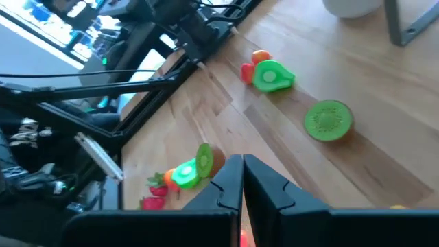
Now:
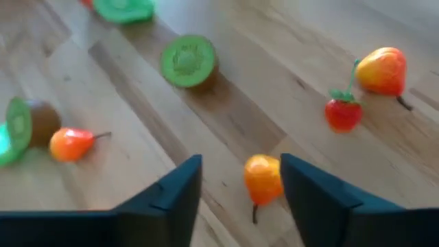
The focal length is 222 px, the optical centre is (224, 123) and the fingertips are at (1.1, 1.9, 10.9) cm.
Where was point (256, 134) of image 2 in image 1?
[396, 187]
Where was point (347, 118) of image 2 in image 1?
out of view
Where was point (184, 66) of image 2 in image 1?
[324, 124]
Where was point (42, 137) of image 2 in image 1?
[215, 170]
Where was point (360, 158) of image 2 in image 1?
out of view
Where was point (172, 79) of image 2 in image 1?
[314, 135]
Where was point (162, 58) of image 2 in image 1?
[305, 118]
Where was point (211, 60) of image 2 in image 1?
[348, 120]
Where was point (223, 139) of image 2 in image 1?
[361, 189]
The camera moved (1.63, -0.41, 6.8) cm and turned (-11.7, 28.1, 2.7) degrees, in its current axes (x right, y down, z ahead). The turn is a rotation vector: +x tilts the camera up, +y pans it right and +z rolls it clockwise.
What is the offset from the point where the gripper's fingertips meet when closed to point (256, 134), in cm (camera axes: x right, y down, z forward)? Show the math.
Same point in image 1: (396, 187)
Lens distortion: small
With the camera's turn undone = (396, 187) rotated by (11.7, -28.1, -2.7) degrees = (260, 128)
Disparity in y = 128 - 134 = -6 px, too small to triangulate
Depth ~ 18.7 cm
Right of the camera = (x - centre x) * depth / focal length = (256 - 224) * 18.7 / 222 = 2.7 cm
Down from the camera = (y - centre y) * depth / focal length = (134 - 123) * 18.7 / 222 = 0.9 cm
Offset = (right, down, depth) - fingertips = (2.7, 0.9, 18.7) - (1.1, 1.9, 10.9) = (1.6, -1.0, 7.8) cm
Would the fingertips close on that exact spot? no
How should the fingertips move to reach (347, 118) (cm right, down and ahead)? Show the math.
Same point in image 1: out of view, so can't triangulate
Depth ~ 16.1 cm
Right of the camera = (x - centre x) * depth / focal length = (347 - 224) * 16.1 / 222 = 8.9 cm
Down from the camera = (y - centre y) * depth / focal length = (118 - 123) * 16.1 / 222 = -0.4 cm
Offset = (right, down, depth) - fingertips = (8.9, -0.4, 16.1) - (1.1, 1.9, 10.9) = (7.8, -2.3, 5.2) cm
Would the fingertips close on that exact spot? no
